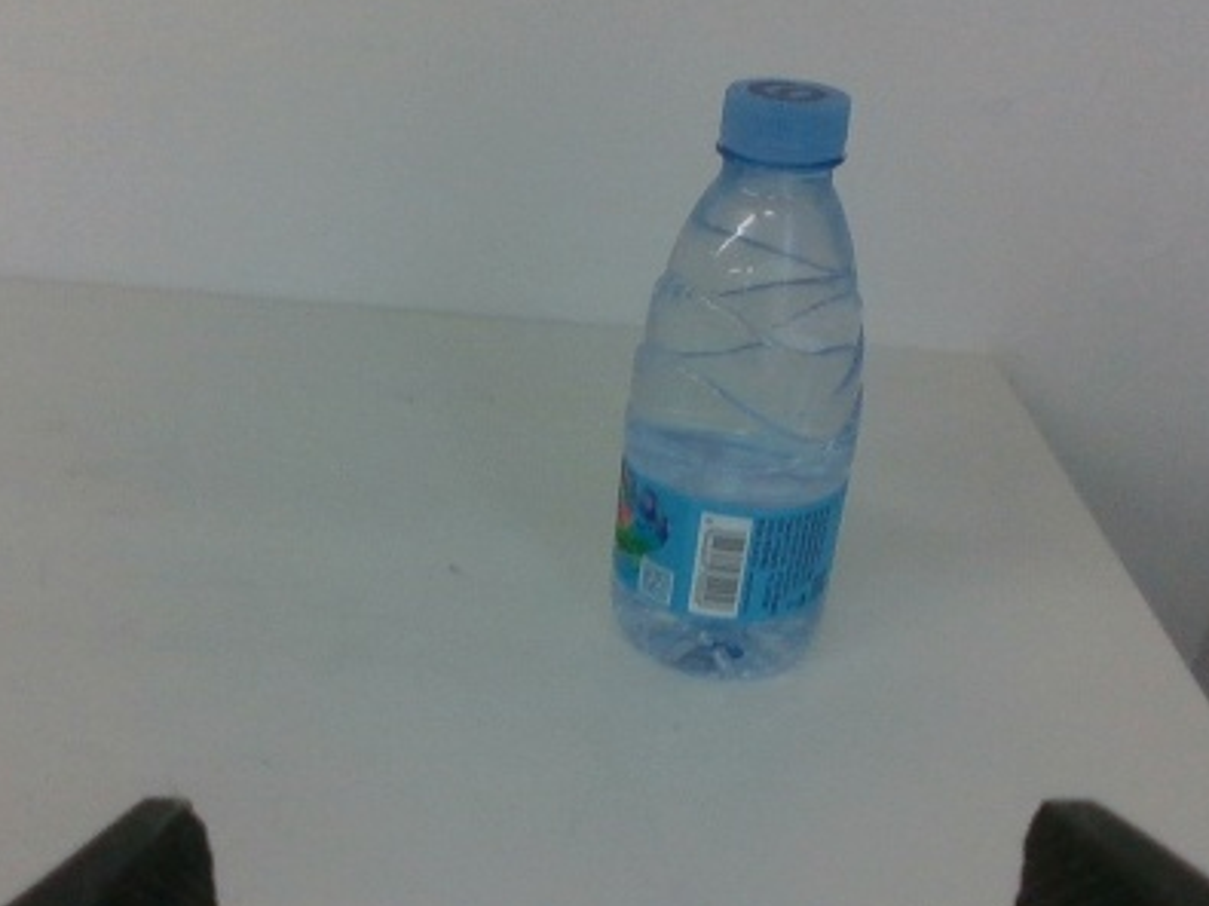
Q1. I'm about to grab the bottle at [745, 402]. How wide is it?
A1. about 6.3 centimeters

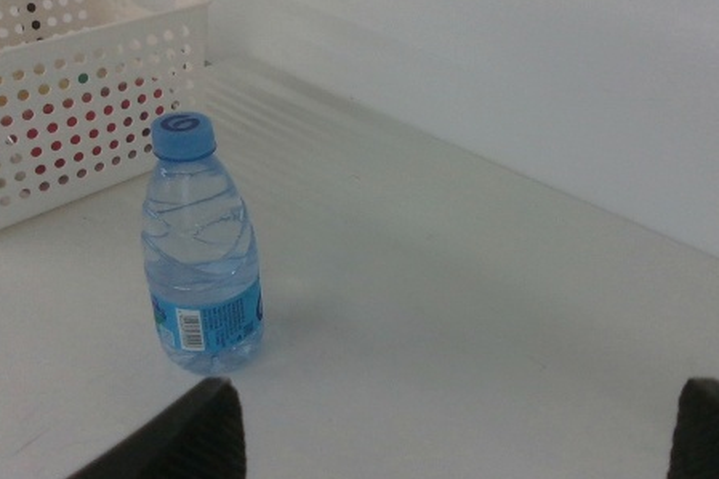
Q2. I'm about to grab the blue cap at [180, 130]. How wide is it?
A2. about 3.1 centimeters

